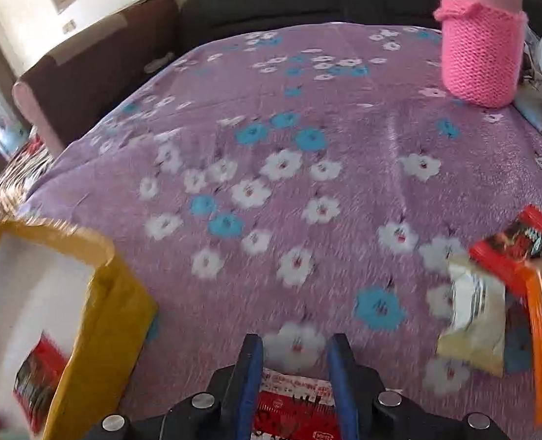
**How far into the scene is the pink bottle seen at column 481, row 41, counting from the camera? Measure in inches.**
6.8 inches.

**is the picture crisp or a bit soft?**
it's a bit soft and blurry, with smeared detail in places.

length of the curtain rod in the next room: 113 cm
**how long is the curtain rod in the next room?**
the curtain rod is 113 cm long.

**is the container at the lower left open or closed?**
it's open, and you can see a packet inside it.

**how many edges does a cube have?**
twelve edges

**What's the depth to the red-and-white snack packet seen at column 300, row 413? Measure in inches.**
3.7 inches.

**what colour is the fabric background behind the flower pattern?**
it's a muted purple.

